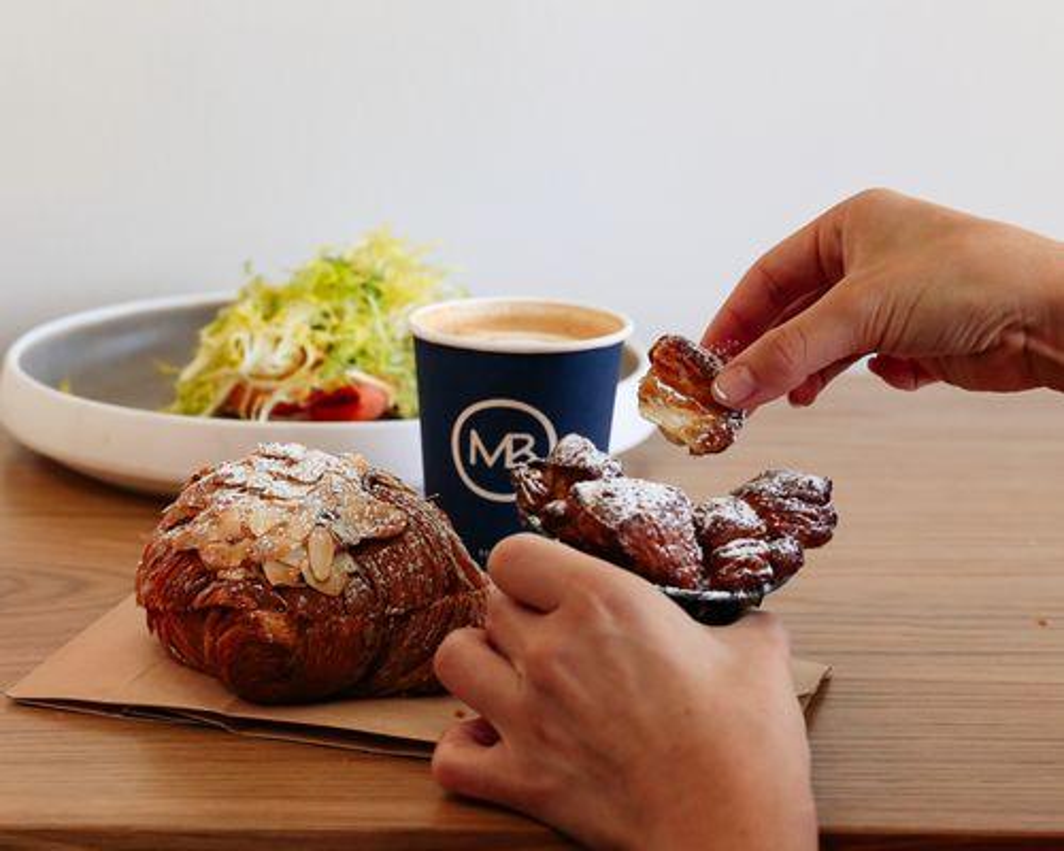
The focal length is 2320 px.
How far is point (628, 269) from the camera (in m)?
1.279
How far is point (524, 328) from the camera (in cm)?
93.6
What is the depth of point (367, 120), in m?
1.237
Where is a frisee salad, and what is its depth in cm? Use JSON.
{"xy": [318, 339], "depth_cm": 111.1}
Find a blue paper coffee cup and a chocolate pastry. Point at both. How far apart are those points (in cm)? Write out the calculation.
Blue paper coffee cup: at (507, 398), depth ≈ 88.0 cm
Chocolate pastry: at (307, 577), depth ≈ 78.5 cm
Offset across the image ≈ 9.1 cm
Depth offset = 88.0 - 78.5 = 9.5 cm
Straight-line distance = √(offset across the image² + depth offset²) = √(9.1² + 9.5²) = 13.2 cm
